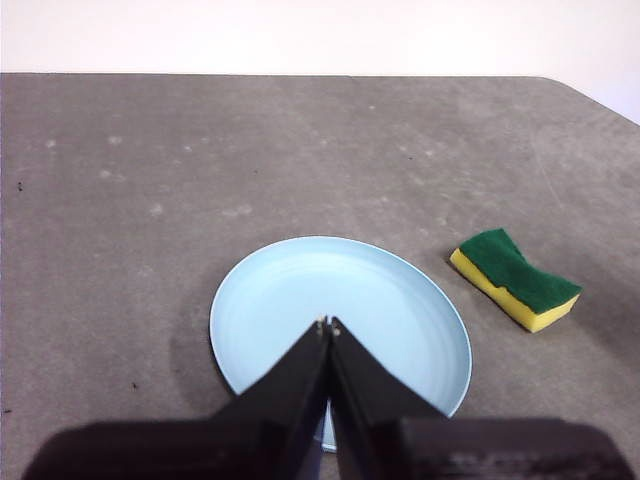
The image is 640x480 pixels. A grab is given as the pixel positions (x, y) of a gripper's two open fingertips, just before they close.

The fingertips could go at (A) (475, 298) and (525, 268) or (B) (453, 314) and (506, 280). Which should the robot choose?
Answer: A

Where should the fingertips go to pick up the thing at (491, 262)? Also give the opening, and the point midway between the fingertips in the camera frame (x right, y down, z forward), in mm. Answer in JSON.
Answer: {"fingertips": [[481, 294], [572, 313]], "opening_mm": 90, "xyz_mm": [190, 61, 435]}

